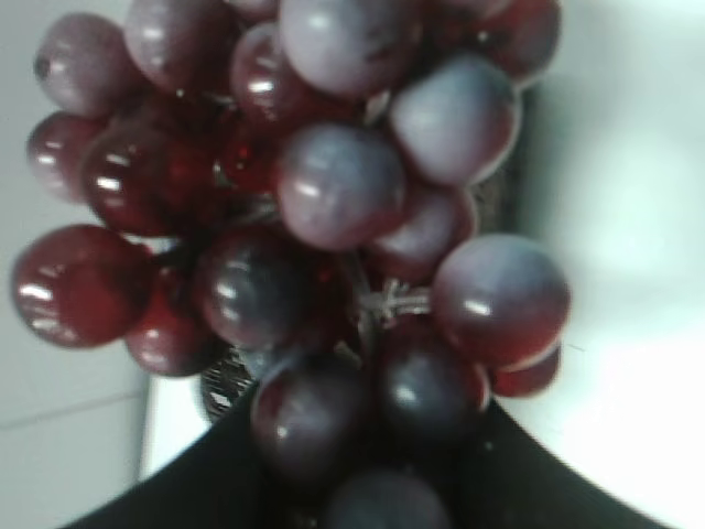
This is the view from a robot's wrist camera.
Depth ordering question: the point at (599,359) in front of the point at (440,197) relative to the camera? no
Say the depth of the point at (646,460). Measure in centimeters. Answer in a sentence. Its depth is about 30.5 cm.
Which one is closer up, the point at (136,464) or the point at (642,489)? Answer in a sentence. The point at (642,489) is closer to the camera.
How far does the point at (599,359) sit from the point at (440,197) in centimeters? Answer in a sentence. I'd say 27.9 cm.
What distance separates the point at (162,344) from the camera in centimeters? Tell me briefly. About 9.2 cm from the camera.
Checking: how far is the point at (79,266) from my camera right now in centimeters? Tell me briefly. About 8.4 cm.
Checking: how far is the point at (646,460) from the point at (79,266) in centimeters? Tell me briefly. Just about 32.2 cm.
